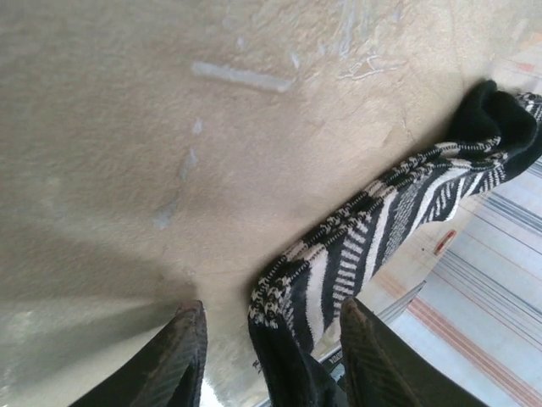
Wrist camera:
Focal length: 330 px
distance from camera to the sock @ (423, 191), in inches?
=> about 5.8 in
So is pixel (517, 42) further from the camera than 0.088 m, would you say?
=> yes
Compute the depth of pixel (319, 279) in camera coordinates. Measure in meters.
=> about 0.128 m
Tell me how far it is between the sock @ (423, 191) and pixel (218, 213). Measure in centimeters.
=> about 10.4 cm
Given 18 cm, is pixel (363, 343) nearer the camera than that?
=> yes
